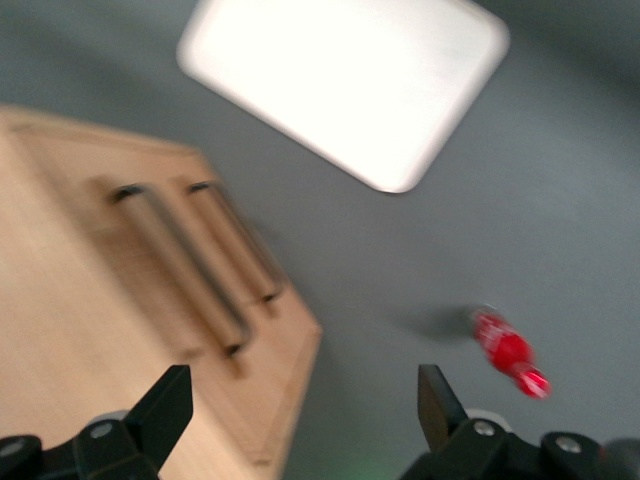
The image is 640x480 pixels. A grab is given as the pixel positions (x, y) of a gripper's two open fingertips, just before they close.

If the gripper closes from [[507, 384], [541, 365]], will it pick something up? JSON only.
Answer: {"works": true}

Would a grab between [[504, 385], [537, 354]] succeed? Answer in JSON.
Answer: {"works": true}

